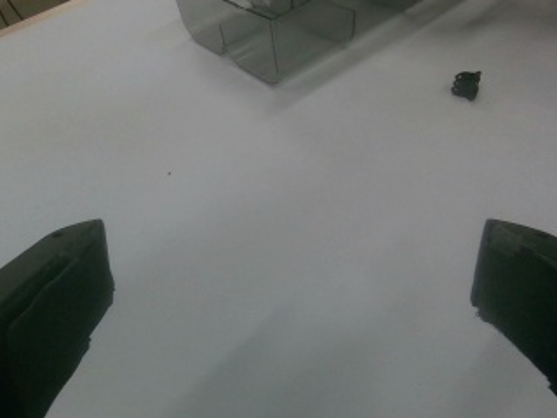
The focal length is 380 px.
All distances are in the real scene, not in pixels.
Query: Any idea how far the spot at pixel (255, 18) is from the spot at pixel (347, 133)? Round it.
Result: Approx. 8 cm
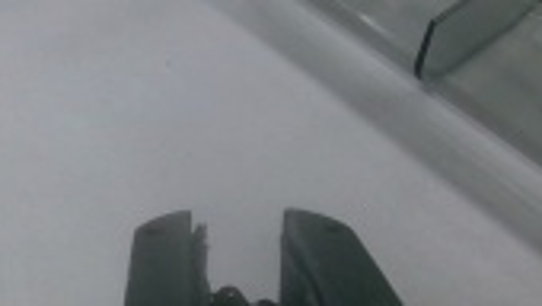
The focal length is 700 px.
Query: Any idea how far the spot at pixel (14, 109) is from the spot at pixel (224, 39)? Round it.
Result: Approx. 6 cm
